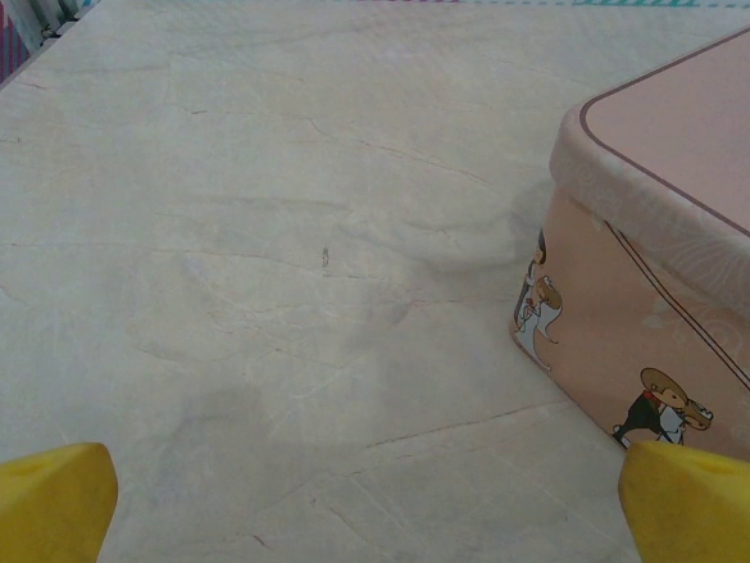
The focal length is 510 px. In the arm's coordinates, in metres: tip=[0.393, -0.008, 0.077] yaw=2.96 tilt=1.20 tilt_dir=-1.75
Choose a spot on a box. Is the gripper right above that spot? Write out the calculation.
Box: at (677, 293)
Where the gripper would land: (367, 557)
Offset right in the image ≈ 0.070 m
Offset up in the image ≈ 0.036 m
Image right, in the arm's axes = (cos(yaw), sin(yaw)) = (cos(2.96), sin(2.96)) = (-0.984, 0.181)
Image up, in the arm's axes = (-sin(yaw), cos(yaw)) = (-0.181, -0.984)
Move = offset right · image right + offset up · image up = 0.070 · (-0.984, 0.181) + 0.036 · (-0.181, -0.984) = (-0.075, -0.023) m
Goal = tip + move = (0.393, -0.008) + (-0.075, -0.023) = (0.318, -0.031) m
Length of the move = √((-0.075)² + (-0.023)²) = 0.078 m
Lined up (within 0.02 m)? 0.078 ≥ 0.02, so no
